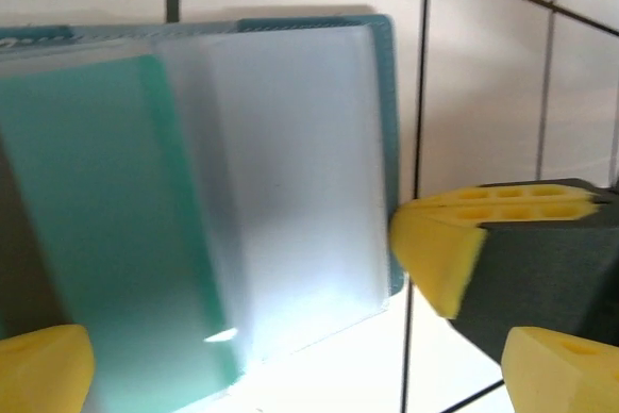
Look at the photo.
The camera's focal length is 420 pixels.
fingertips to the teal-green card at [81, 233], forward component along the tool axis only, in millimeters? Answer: 12 millimeters
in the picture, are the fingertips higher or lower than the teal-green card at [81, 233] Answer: lower
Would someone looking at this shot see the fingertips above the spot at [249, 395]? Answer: yes
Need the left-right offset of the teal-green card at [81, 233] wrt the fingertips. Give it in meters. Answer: left 0.049 meters
